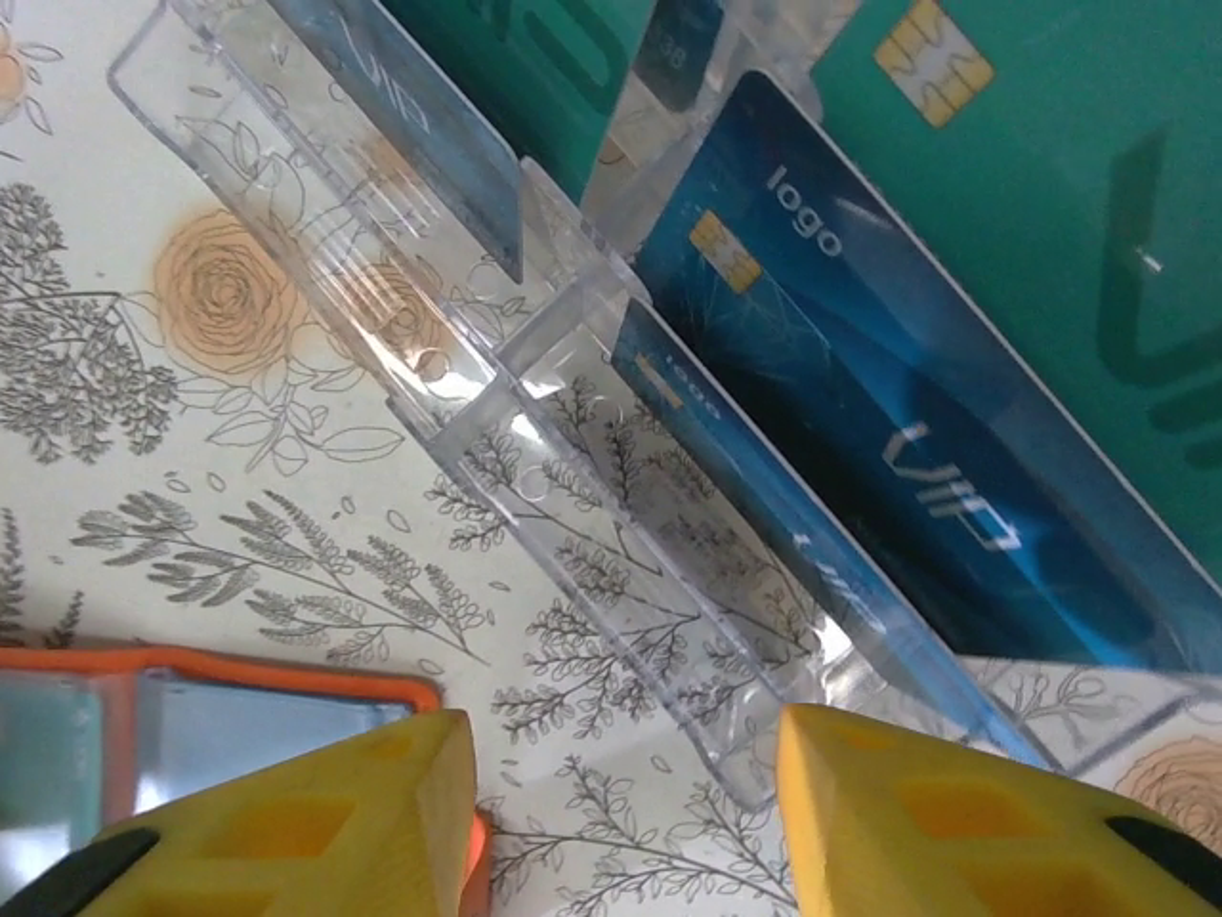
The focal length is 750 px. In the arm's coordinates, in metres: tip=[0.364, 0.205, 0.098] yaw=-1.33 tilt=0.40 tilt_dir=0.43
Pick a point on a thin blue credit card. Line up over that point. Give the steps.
Thin blue credit card: pixel (778, 266)
Where the gripper would land: (650, 592)
Offset right in the image ~ 0.020 m
Offset up in the image ~ 0.059 m
Image right, in the arm's axes = (cos(yaw), sin(yaw)) = (cos(-1.33), sin(-1.33)) = (0.238, -0.971)
Image up, in the arm's axes = (-sin(yaw), cos(yaw)) = (0.971, 0.238)
Move = offset right * image right + offset up * image up = 0.020 * (0.238, -0.971) + 0.059 * (0.971, 0.238) = (0.062, -0.005) m
Target = tip + move = (0.364, 0.205) + (0.062, -0.005) = (0.426, 0.200) m
Distance to move = sqrt(0.062**2 + (-0.005)**2) = 0.062 m
Lined up already (within 0.02 m)? 0.062 >= 0.02, so no
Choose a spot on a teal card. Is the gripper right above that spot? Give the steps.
Teal card: pixel (541, 65)
Where the gripper would land: (650, 592)
Offset right in the image ~ -0.011 m
Offset up in the image ~ 0.089 m
Image right, in the arm's axes = (cos(yaw), sin(yaw)) = (cos(-1.33), sin(-1.33)) = (0.238, -0.971)
Image up, in the arm's axes = (-sin(yaw), cos(yaw)) = (0.971, 0.238)
Move = offset right * image right + offset up * image up = -0.011 * (0.238, -0.971) + 0.089 * (0.971, 0.238) = (0.084, 0.032) m
Target = tip + move = (0.364, 0.205) + (0.084, 0.032) = (0.448, 0.237) m
Distance to move = sqrt(0.084**2 + 0.032**2) = 0.090 m
Lined up (within 0.02 m)? 0.090 >= 0.02, so no
